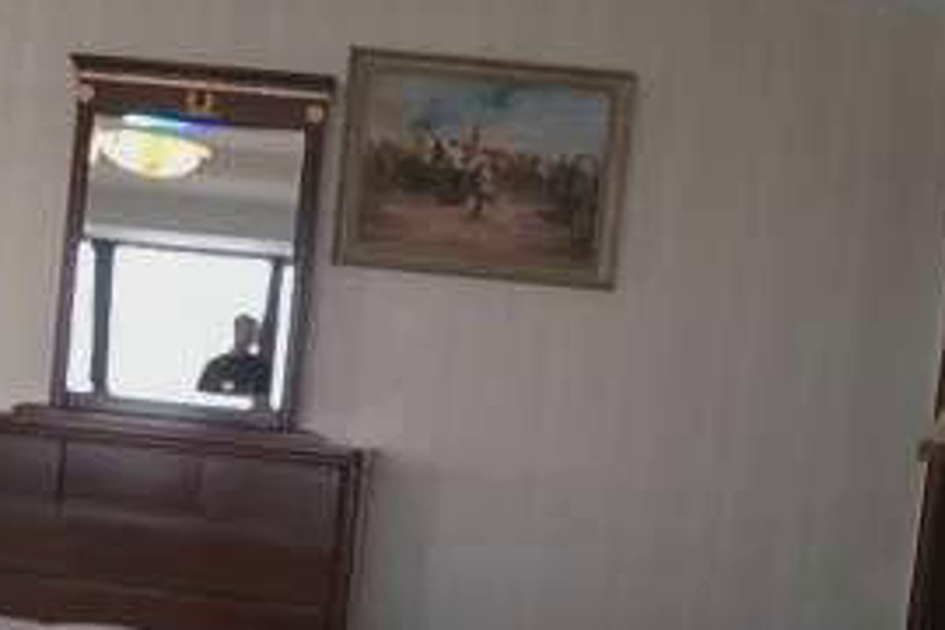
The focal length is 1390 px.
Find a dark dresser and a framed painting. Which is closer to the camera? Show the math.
Dark dresser: at (64, 516), depth ≈ 344.7 cm
Framed painting: at (484, 166), depth ≈ 380.9 cm
Depths: 344.7 < 380.9
Answer: dark dresser
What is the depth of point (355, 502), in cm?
343.7
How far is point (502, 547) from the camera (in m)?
3.88
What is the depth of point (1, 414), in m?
3.45
